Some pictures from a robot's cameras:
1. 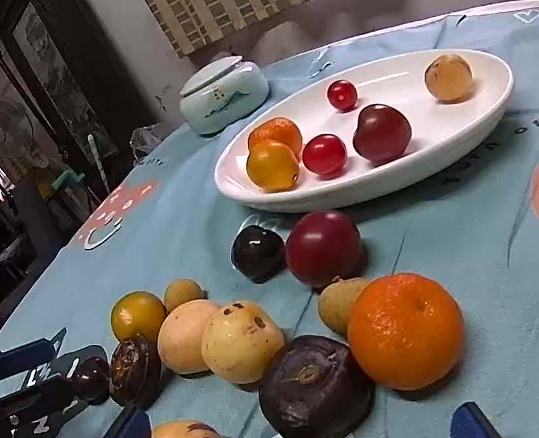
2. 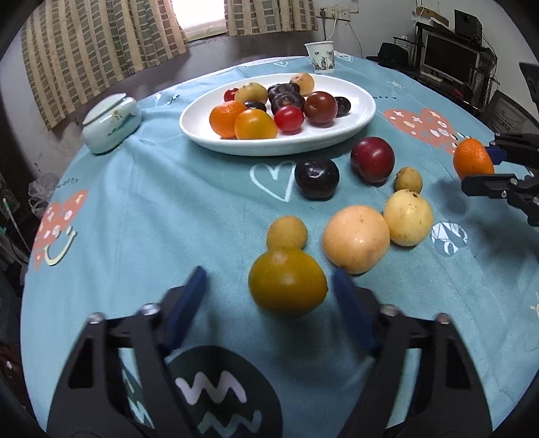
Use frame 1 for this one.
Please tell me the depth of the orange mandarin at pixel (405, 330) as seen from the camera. 12.5 cm
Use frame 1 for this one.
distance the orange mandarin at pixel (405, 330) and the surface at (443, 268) 6.3 cm
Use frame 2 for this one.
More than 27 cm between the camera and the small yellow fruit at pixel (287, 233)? no
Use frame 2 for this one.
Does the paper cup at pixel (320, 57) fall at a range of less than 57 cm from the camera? yes
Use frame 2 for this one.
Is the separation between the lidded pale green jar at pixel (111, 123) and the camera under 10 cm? no
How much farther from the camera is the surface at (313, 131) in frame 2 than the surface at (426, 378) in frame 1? 9.4 cm
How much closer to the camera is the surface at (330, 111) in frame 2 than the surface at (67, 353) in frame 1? 9.1 cm
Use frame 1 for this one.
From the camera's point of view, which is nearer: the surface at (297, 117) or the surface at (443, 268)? the surface at (443, 268)
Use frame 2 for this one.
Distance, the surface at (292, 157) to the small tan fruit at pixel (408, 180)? 10.9 cm
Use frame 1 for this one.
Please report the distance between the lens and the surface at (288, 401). 13.8 cm
